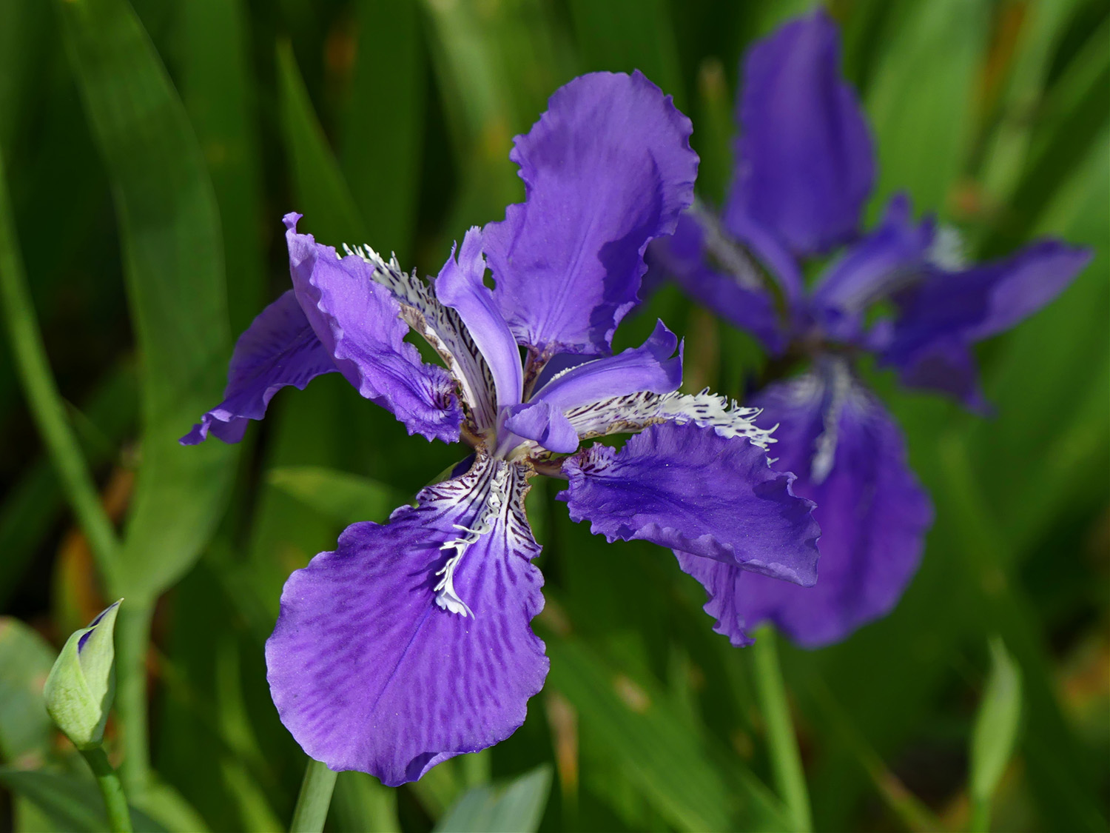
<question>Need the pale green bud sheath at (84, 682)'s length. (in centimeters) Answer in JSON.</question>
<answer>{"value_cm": 1.9}</answer>
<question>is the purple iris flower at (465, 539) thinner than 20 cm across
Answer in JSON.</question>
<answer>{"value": true}</answer>
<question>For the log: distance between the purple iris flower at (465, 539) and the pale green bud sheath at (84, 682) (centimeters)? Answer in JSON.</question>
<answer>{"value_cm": 5.4}</answer>
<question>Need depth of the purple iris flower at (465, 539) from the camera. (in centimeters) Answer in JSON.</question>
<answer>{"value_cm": 20.0}</answer>
